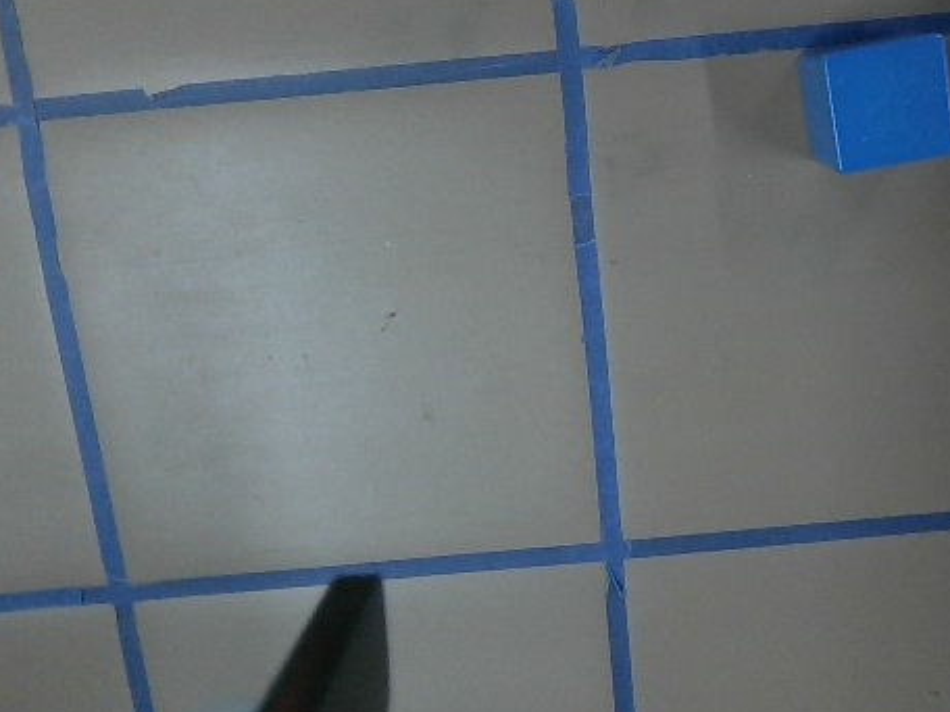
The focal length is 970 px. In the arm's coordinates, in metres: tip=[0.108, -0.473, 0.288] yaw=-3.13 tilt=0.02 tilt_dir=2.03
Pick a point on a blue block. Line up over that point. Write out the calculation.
Blue block: pixel (878, 100)
Where the gripper would land: (624, 285)
Offset right in the image ~ 0.102 m
Offset up in the image ~ 0.082 m
Image right, in the arm's axes = (cos(yaw), sin(yaw)) = (cos(-3.13), sin(-3.13)) = (-1.000, -0.012)
Image up, in the arm's axes = (-sin(yaw), cos(yaw)) = (0.012, -1.000)
Move = offset right * image right + offset up * image up = 0.102 * (-1.000, -0.012) + 0.082 * (0.012, -1.000) = (-0.101, -0.083) m
New position = tip + move = (0.108, -0.473) + (-0.101, -0.083) = (0.007, -0.556) m
Distance to move = sqrt((-0.101)**2 + (-0.083)**2) = 0.131 m
Lined up before moving (within 0.02 m)? 0.131 >= 0.02, so no
